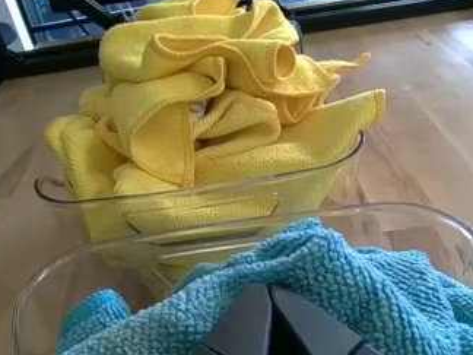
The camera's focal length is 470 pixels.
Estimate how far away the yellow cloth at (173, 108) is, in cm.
28.0
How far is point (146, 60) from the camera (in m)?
0.262
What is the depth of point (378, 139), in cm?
43.6
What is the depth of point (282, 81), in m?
0.280
